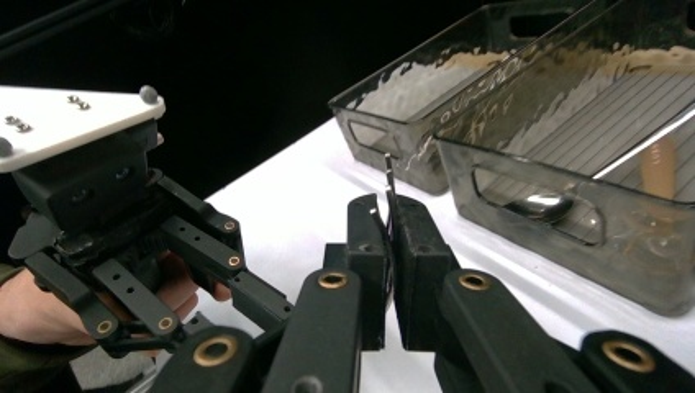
Prompt: how far away is the surface at (338,259) from the surface at (90,295)
Answer in cm. Just the number.
Response: 12.9

Prompt: Of the surface at (377,117) and the surface at (84,287), which has the smaller depth?
Response: surface at (84,287)

Prompt: From where this photo was taken, how far away is the surface at (472,87) in cm? Just the number.
Response: 29.1

Prompt: From where this photo was taken, how far away is the surface at (351,252) in cm? Just the number.
Response: 7.5

Prompt: depth of the surface at (338,259)
Answer in cm. Just the number.
Response: 8.6

Prompt: Roughly how far is the surface at (107,343) from the surface at (472,87) in the actual scene in cm? Just the number.
Response: 28.9

